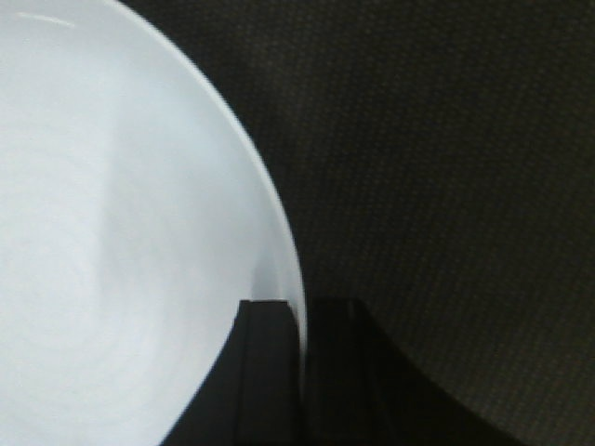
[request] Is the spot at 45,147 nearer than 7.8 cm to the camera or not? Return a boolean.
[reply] false
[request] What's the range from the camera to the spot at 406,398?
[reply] approximately 7.2 cm
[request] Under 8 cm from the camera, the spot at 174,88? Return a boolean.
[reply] false
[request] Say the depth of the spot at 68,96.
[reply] approximately 11.7 cm
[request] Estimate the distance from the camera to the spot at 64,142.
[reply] approximately 11.9 cm
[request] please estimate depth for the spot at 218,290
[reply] approximately 11.8 cm
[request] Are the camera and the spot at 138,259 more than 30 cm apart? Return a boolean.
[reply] false
